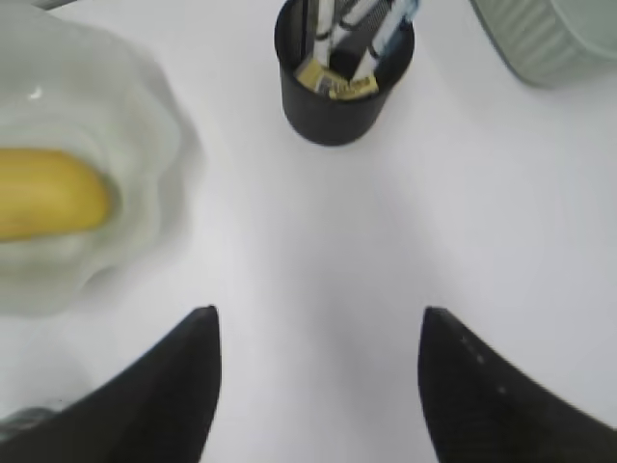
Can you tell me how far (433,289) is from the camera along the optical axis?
1.169ft

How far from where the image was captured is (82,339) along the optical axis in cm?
34.1

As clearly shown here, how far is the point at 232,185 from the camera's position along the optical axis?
14.14 inches

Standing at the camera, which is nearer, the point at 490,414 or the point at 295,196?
the point at 490,414

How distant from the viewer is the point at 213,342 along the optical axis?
0.362 ft

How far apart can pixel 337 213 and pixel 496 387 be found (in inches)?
11.05

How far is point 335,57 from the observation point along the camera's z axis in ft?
0.95

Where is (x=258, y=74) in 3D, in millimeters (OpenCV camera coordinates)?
(-39, -108, 371)

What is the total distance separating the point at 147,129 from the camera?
318mm

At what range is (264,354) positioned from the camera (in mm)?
345

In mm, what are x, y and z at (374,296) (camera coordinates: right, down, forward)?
(49, 62, 354)

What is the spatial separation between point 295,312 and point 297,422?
0.252 feet

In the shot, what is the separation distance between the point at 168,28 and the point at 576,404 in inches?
16.45

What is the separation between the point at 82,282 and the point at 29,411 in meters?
0.11

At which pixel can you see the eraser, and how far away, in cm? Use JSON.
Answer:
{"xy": [337, 86], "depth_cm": 28.2}

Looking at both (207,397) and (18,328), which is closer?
(207,397)

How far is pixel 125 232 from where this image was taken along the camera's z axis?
1.065 ft

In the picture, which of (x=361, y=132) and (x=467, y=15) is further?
(x=467, y=15)
